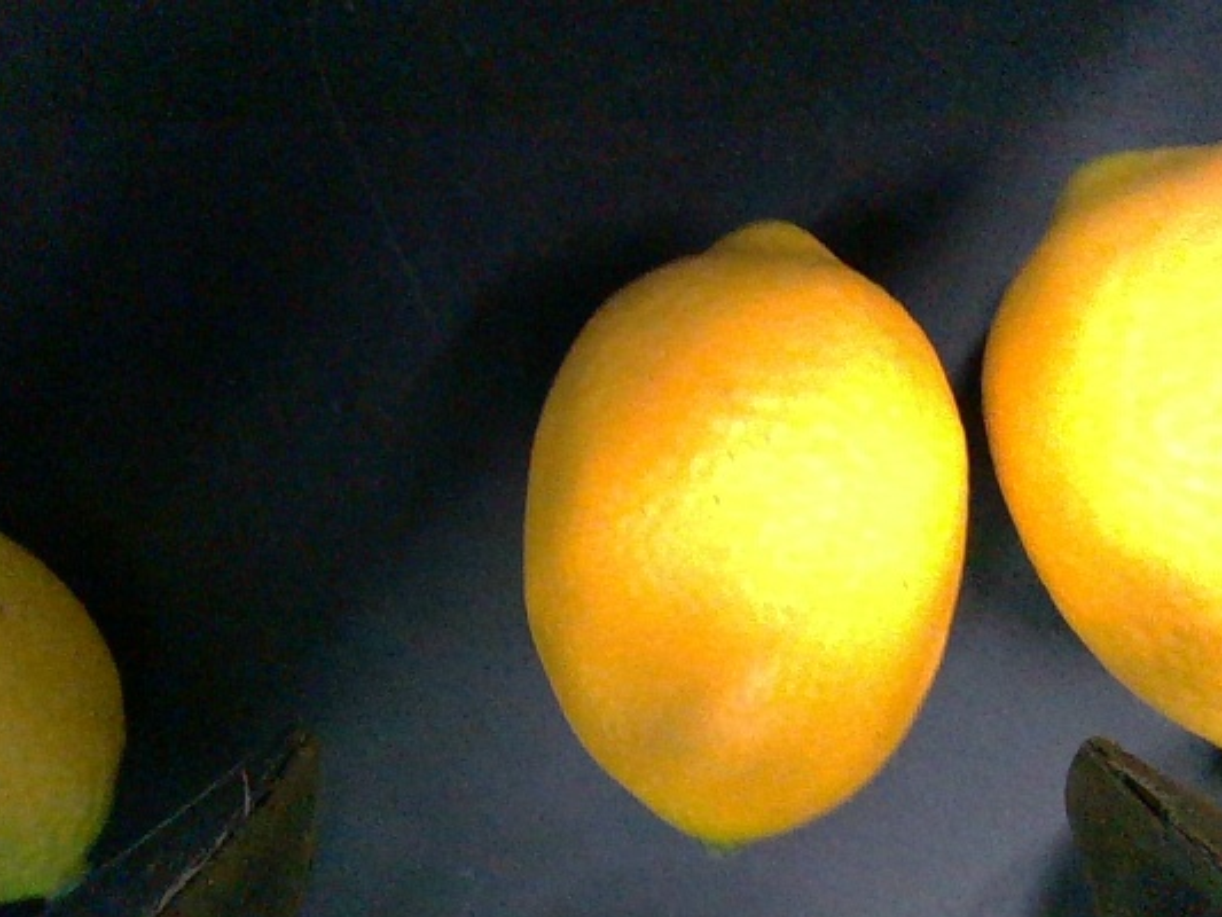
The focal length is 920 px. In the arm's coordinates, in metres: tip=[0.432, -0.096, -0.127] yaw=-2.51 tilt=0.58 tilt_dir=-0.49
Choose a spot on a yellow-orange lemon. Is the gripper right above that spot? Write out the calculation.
Yellow-orange lemon: pixel (743, 528)
Going straight down, the gripper lands at: (704, 748)
Offset right in the picture ≈ 0.004 m
Offset up in the picture ≈ 0.026 m
Picture right, in the arm's axes = (cos(yaw), sin(yaw)) = (cos(-2.51), sin(-2.51)) = (-0.807, -0.590)
Picture up, in the arm's axes = (-sin(yaw), cos(yaw)) = (0.590, -0.807)
Move = offset right × picture right + offset up × picture up = 0.004 × (-0.807, -0.590) + 0.026 × (0.590, -0.807) = (0.012, -0.023) m
New position = tip + move = (0.432, -0.096) + (0.012, -0.023) = (0.444, -0.119) m
Distance to move = √(0.012² + (-0.023)²) = 0.026 m
Lined up (within 0.02 m)? 0.026 ≥ 0.02, so no
